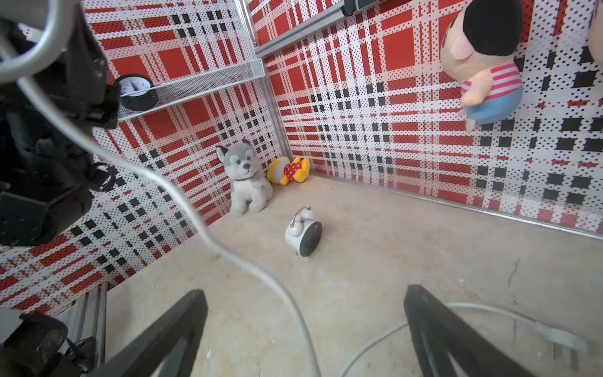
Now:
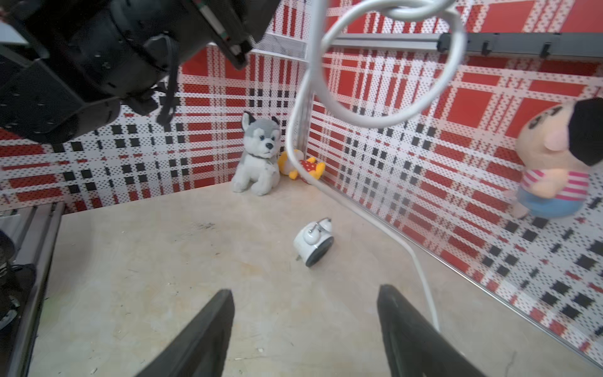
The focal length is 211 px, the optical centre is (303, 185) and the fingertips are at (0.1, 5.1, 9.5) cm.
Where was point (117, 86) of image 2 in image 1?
[64, 181]
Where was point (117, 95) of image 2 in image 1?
[76, 186]
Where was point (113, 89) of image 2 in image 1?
[65, 185]
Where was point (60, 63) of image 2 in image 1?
[20, 187]
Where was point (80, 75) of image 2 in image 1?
[39, 187]
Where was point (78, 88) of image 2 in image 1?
[39, 196]
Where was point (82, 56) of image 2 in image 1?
[28, 177]
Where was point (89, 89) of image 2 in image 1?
[49, 193]
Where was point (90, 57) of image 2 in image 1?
[33, 175]
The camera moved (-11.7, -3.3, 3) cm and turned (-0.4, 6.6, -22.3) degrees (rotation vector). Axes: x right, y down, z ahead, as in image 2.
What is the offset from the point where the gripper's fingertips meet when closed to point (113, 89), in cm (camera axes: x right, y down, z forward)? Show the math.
In image 1: (65, 185)
Lens distortion: small
With the camera's turn undone = (65, 185) rotated by (0.4, -6.6, 22.3) degrees = (23, 74)
Shift in x = 23 - 113 = -90 px
Pixels from centre = 23 - 303 = -280 px
Depth = (focal length × move right - pixels from centre × move ahead) / shift = (211 × (-11.7) - (-280) × 3) / (-90) = (-2468.7 - (-840)) / (-90) = -1628.7 / (-90) = 18.1 cm
Right of the camera ≈ -16.4 cm
Down from the camera ≈ -7.7 cm
Offset = (right, down, depth) - fingertips = (-16.4, -7.7, 18.1) - (0.1, 5.1, 9.5) = (-16.5, -12.8, 8.6) cm
Between the fingers? no
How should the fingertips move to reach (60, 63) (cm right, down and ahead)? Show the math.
In image 1: (20, 187)
Lens distortion: small
With the camera's turn undone = (20, 187) rotated by (0.4, -6.6, 22.3) degrees = (-35, 53)
Shift in x = -35 - 60 = -95 px
Pixels from centre = -35 - 303 = -338 px
Depth = (focal length × move right - pixels from centre × move ahead) / shift = (211 × (-11.7) - (-338) × 3) / (-95) = (-2468.7 - (-1014)) / (-95) = -1454.7 / (-95) = 15.3 cm
Right of the camera ≈ -17.7 cm
Down from the camera ≈ -8.2 cm
Offset = (right, down, depth) - fingertips = (-17.7, -8.2, 15.3) - (0.1, 5.1, 9.5) = (-17.8, -13.3, 5.8) cm
Between the fingers? no
